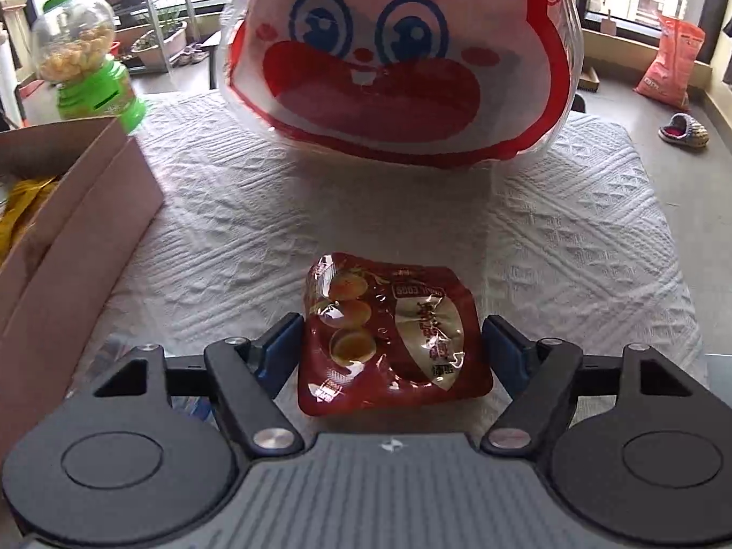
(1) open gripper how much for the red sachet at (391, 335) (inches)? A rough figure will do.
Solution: 2 in.
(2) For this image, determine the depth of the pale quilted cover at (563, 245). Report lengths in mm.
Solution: 197 mm.
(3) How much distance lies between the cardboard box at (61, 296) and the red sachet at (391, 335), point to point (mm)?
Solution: 163 mm.
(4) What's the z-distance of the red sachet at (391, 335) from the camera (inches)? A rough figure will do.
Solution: 5 in.
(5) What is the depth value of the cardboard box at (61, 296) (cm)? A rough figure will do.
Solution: 14 cm.
